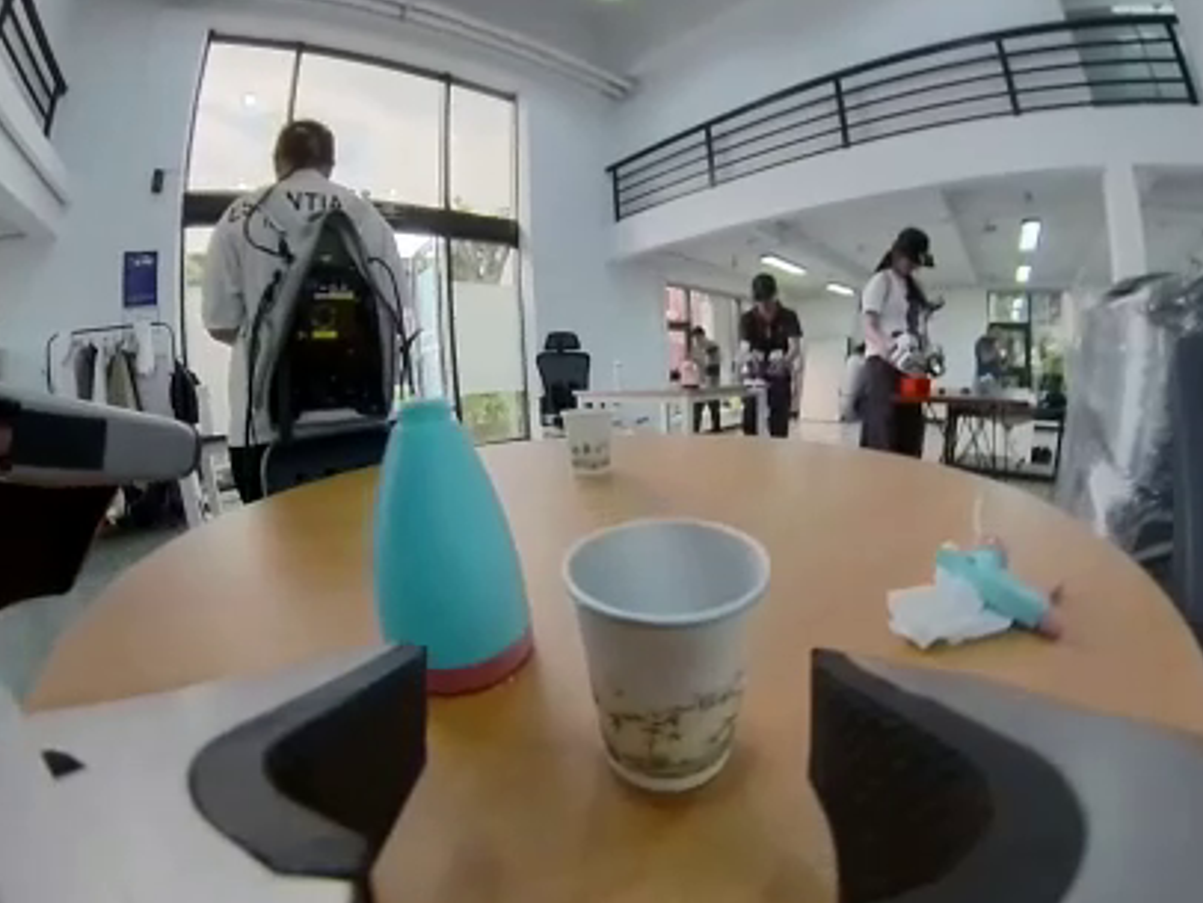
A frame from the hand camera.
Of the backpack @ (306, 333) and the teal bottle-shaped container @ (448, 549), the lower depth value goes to the teal bottle-shaped container.
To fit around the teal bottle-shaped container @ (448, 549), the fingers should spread 0.07 m.
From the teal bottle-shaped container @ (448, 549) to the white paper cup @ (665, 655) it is 0.12 m.
